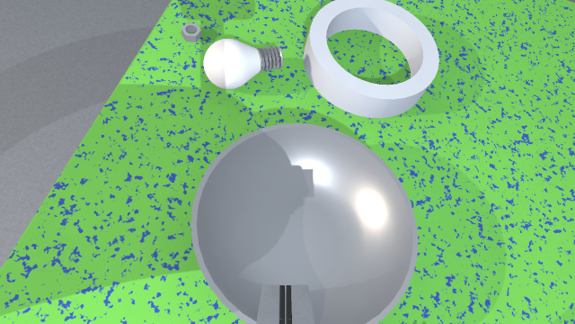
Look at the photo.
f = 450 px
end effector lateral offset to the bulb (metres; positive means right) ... -0.03
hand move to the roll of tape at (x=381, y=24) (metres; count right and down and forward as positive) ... (0.08, -0.11, 0.23)
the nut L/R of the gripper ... left
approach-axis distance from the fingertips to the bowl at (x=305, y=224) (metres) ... 0.11
